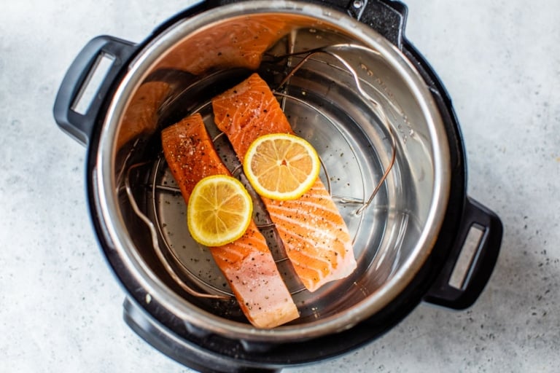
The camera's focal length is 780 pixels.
Question: Teleop here, how wide is the lemon slice at (281, 166) so I can set the jaws? A rough figure will do.
Answer: about 6 centimeters

Question: How do the salmon fillet at (294, 216) and the black plastic handle grip at (81, 79) compare in size? Which is bigger?
Answer: the salmon fillet

Question: Looking at the picture, what's the actual width of the salmon fillet at (294, 216)? A rough figure will do.
Answer: about 5 centimeters

